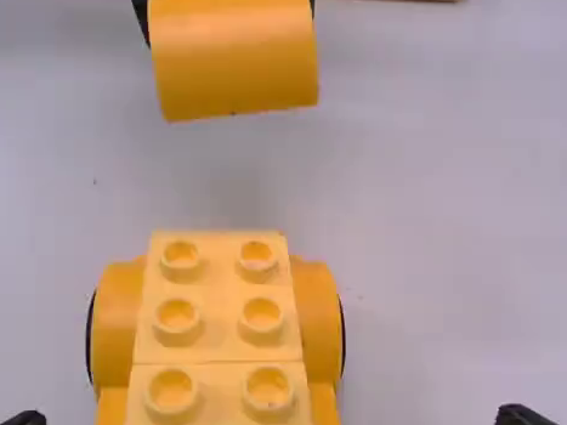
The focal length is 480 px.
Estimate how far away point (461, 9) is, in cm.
38.0
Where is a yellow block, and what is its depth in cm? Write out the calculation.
Position in the image: (232, 30)
Edges: (152, 44), (312, 27)
Span in the image = sqrt((312 - 152)**2 + (44 - 27)**2) = 161 px
Actual span ~ 3.1 cm
Distance from the camera = focal length * actual span / span in the image = 480 * 3.1 / 161 = 9.2 cm
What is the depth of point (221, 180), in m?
0.194
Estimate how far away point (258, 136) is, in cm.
21.9
